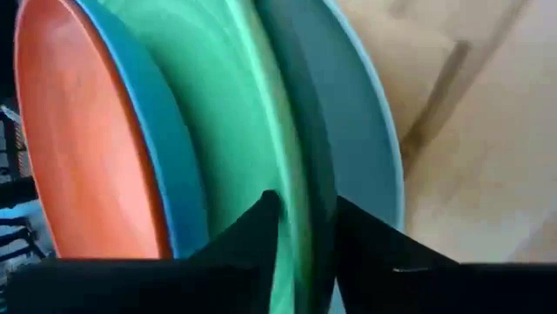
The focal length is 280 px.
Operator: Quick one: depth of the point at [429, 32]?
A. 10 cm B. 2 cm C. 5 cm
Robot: A.
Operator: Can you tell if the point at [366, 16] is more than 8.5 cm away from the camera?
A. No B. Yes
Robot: B.
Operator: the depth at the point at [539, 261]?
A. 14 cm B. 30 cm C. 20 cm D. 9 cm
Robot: D.
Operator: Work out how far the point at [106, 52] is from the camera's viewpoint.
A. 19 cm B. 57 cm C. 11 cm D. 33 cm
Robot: C.
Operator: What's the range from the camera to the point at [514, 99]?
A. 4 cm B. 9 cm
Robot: B.
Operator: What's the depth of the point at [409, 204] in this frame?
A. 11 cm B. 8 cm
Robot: A.
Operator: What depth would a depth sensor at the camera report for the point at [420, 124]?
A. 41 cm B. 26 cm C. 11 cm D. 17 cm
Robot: C.
